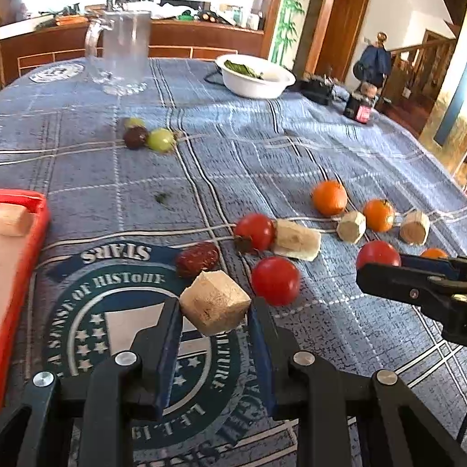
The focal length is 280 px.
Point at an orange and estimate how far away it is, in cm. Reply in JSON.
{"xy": [330, 196], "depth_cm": 24.3}
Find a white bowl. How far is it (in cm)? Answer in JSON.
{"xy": [267, 88], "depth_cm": 43.0}
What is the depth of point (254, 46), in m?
1.01
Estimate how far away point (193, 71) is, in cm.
54.6
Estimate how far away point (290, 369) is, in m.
0.07
